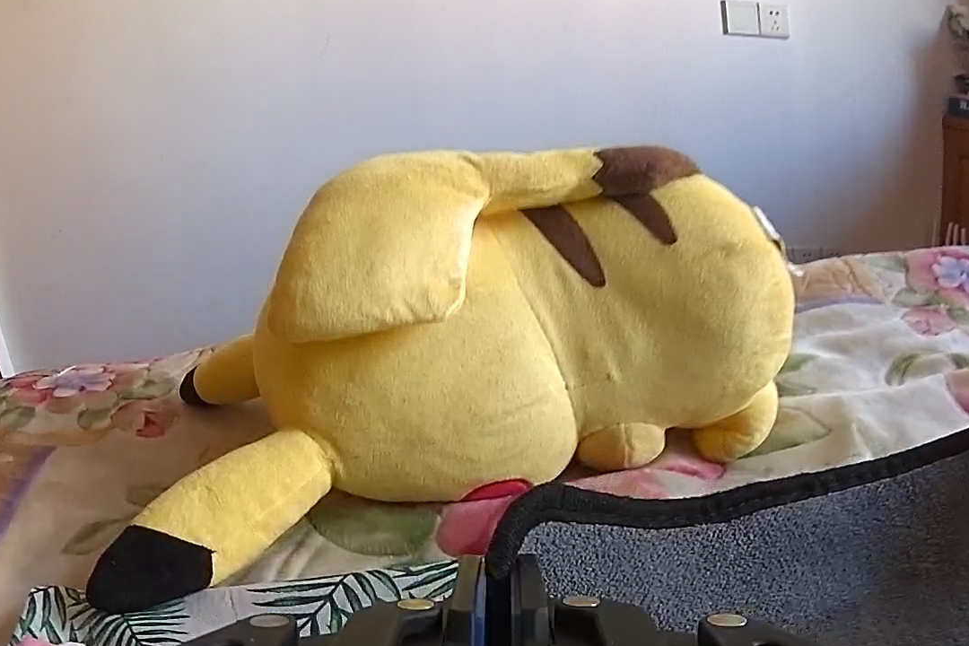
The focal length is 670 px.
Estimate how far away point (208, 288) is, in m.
1.41
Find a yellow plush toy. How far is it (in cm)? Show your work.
Position in the image: (464, 324)
Opposite edges: (370, 160), (455, 500)
Size in pixels = sqrt((455 - 370)^2 + (500 - 160)^2) = 350 px
True size: about 22.6 cm
Distance from the camera = focal length * true size / size in pixels = 670 * 22.6 / 350 = 43.3 cm
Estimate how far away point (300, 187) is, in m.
1.34
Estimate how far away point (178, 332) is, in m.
1.45
